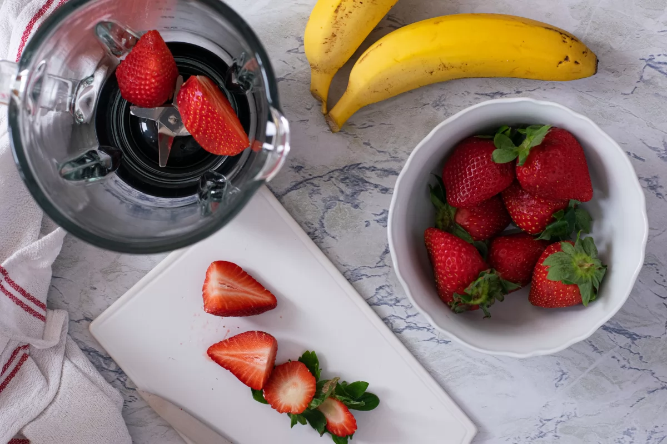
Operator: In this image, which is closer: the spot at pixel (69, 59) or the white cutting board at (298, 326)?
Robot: The closer one is the spot at pixel (69, 59).
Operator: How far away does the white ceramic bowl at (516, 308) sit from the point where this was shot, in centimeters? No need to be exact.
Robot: Maybe 54 centimeters.
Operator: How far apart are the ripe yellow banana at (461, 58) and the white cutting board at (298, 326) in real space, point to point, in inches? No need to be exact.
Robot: That's roughly 9 inches.
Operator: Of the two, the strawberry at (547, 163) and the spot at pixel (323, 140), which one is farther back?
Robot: the spot at pixel (323, 140)
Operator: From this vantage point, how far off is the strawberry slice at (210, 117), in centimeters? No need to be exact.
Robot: Approximately 48 centimeters.
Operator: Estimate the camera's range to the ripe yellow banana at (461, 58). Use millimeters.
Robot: It's 510 millimeters away.
